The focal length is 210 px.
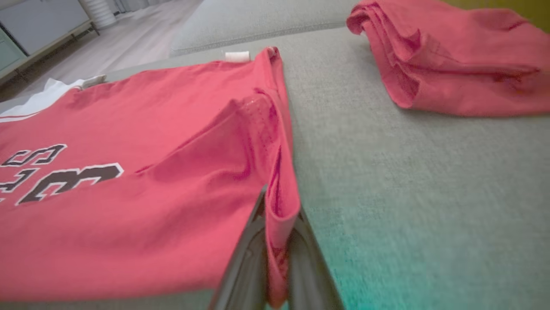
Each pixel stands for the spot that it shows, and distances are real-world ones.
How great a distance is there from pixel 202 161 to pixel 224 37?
1.468 feet

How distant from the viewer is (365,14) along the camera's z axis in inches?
7.07

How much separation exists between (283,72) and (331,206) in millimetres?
155

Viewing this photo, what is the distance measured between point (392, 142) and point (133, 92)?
25.3cm

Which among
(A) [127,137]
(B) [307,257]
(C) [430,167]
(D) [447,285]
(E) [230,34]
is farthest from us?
(E) [230,34]

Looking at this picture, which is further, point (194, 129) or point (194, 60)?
point (194, 60)

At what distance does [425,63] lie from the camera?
140mm

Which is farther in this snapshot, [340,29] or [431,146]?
[340,29]

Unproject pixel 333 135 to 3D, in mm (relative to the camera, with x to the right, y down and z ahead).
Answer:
(41, -26, 151)

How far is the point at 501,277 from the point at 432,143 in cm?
8.1

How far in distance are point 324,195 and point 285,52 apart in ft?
0.675

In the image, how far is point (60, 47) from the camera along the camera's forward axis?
211.8 centimetres

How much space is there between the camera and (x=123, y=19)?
2617 millimetres

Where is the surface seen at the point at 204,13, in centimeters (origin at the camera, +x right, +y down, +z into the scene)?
(-18.6, -41.5, 54.4)

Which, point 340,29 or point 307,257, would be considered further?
point 340,29

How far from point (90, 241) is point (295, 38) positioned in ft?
1.030

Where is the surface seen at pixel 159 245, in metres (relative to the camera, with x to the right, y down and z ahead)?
(-0.060, 0.038, 0.109)

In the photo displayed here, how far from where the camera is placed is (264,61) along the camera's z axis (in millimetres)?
201

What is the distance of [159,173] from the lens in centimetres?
13.4

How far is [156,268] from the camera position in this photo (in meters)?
0.105

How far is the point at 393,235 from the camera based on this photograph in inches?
4.24

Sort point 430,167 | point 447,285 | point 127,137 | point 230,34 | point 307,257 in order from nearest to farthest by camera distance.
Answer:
point 307,257
point 447,285
point 430,167
point 127,137
point 230,34

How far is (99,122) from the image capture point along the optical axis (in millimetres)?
197
